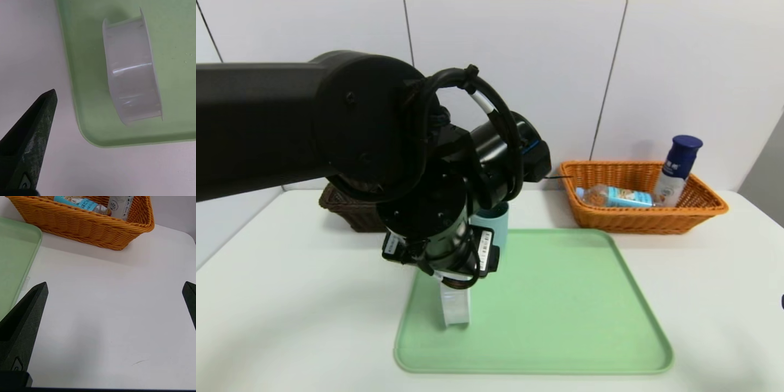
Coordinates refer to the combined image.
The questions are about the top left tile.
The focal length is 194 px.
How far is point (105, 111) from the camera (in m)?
0.252
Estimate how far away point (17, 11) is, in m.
0.244
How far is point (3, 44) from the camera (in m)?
0.255
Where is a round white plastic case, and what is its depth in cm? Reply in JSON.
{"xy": [131, 74], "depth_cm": 14.0}
